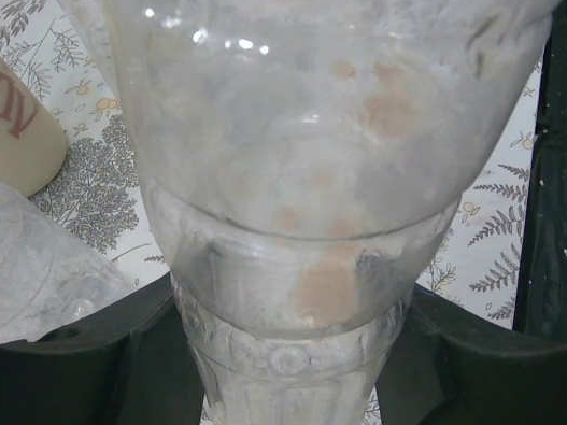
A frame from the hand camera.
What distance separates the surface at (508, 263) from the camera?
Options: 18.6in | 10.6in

10.6in

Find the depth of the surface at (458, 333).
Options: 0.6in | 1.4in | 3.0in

3.0in

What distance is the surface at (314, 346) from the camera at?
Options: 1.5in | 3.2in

3.2in

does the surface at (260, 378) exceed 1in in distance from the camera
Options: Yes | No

Yes

